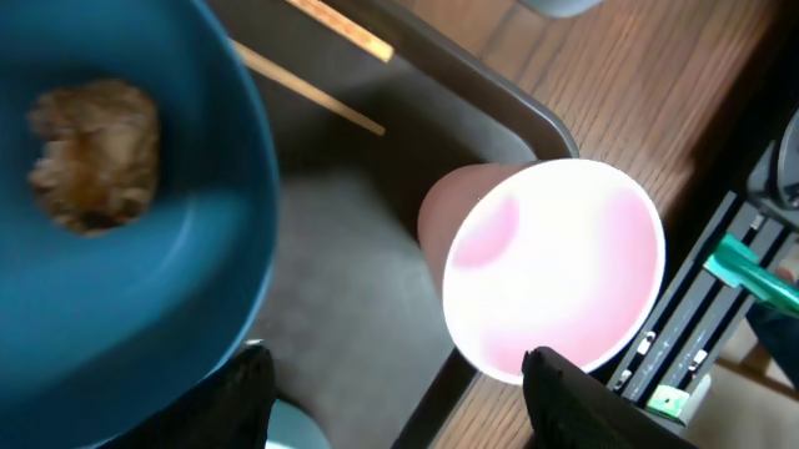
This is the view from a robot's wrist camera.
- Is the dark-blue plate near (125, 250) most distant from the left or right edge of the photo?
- Right.
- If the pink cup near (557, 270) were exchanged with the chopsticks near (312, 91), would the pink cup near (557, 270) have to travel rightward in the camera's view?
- No.
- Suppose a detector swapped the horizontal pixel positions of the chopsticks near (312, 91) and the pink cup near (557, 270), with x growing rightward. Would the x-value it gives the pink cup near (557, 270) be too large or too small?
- Too small.
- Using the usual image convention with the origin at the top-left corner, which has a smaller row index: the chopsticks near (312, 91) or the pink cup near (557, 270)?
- The chopsticks.
